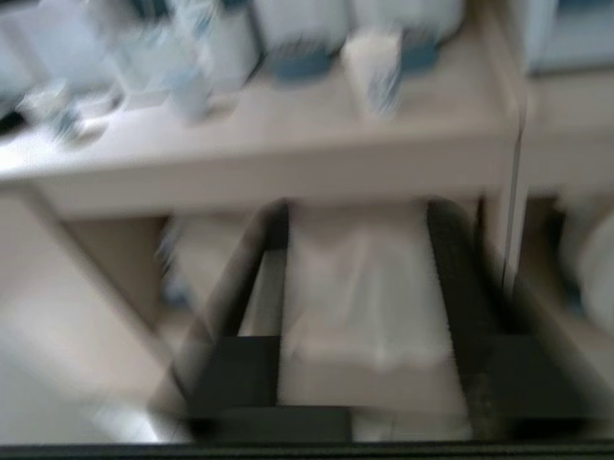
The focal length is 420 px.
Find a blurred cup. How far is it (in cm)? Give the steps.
Position in the image: (375, 70)
Endpoints: (345, 69), (400, 72)
Size in the image = √((400 - 345)² + (72 - 69)²) = 55 px
Real size ≈ 7.3 cm
Depth = focal length × real size / size in the image = 420 × 7.3 / 55 = 55.7 cm
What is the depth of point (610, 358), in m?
0.78
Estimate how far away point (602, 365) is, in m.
0.80
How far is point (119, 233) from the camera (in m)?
0.95
